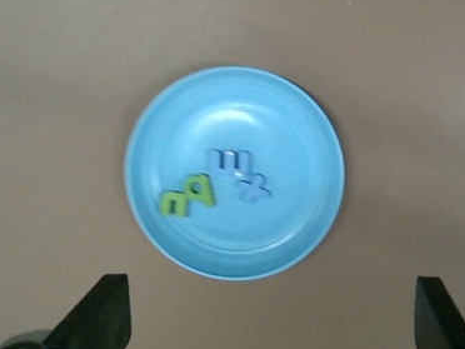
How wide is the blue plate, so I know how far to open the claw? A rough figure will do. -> About 20 cm
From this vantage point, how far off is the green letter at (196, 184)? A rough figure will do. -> About 47 cm
